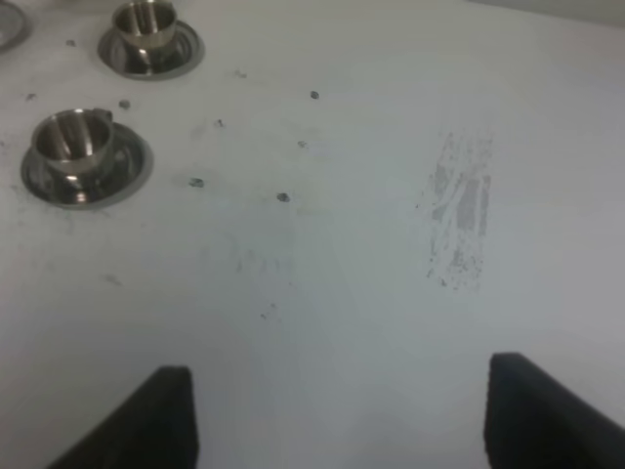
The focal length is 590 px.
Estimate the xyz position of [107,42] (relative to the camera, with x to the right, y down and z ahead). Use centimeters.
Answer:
(-17.5, -17.0, 51.5)

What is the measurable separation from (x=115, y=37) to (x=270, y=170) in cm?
20.0

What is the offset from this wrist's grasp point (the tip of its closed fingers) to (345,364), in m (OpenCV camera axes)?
(0.016, 0.043, 0.223)

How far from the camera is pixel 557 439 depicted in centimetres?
10.6

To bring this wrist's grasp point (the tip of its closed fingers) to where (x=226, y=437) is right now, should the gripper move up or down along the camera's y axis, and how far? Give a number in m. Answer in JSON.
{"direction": "down", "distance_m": 0.075}

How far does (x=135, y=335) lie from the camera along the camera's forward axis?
13.81 inches

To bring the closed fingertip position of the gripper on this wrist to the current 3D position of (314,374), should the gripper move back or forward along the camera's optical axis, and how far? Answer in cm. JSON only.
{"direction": "forward", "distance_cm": 21.9}

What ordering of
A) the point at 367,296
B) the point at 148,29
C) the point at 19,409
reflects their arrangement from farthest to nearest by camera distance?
the point at 148,29 → the point at 367,296 → the point at 19,409

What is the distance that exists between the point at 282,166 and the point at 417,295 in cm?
14.3

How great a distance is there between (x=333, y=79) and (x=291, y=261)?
194 mm

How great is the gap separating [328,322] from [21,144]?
27.2cm

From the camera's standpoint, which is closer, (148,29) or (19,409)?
(19,409)

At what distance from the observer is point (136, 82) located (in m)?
0.494

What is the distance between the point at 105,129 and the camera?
0.423 m

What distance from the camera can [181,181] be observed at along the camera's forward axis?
42.8 cm

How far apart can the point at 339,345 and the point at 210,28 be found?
33.9 cm

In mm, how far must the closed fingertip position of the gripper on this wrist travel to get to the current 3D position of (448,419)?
228

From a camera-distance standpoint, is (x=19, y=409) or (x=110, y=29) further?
(x=110, y=29)

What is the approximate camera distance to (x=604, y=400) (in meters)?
0.100

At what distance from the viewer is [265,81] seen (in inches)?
19.69

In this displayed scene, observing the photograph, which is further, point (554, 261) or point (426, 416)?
point (554, 261)

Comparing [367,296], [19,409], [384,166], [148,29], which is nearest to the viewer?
[19,409]

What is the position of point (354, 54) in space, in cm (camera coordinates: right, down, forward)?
(3.9, -16.5, 52.8)

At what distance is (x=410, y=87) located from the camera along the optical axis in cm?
50.2

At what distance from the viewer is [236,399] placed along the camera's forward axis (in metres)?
0.329

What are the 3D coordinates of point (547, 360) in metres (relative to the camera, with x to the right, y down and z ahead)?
(0.140, 0.071, 0.350)

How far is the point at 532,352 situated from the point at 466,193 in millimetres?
127
